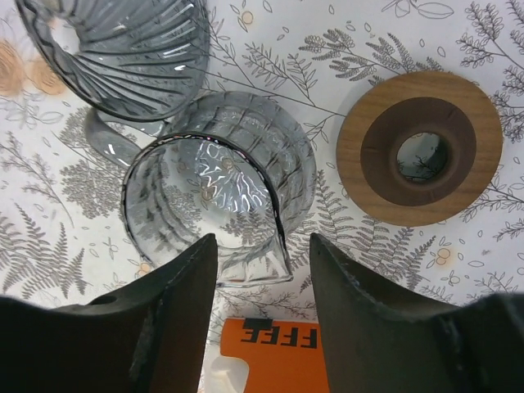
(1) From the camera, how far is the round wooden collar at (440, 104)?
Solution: Around 19.0 cm
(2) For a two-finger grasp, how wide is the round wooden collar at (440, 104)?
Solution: Around 9.9 cm
